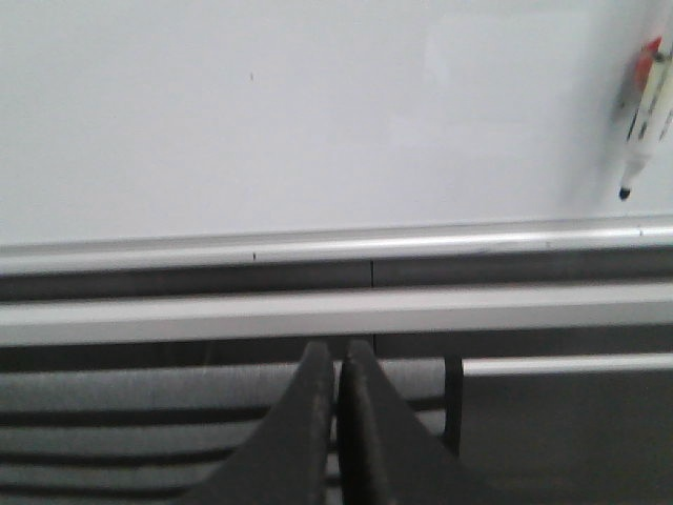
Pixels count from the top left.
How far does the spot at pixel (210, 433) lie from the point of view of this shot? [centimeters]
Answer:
Its depth is about 38.1 cm.
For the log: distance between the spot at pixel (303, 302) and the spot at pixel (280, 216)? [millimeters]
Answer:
Around 64 mm.
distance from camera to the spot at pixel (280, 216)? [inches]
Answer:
11.5 in or so.
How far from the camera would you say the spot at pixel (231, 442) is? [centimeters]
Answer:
38.4 cm, roughly.
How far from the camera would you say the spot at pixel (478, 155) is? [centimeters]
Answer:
Roughly 26.8 cm from the viewpoint.
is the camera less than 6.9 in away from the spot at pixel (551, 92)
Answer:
No
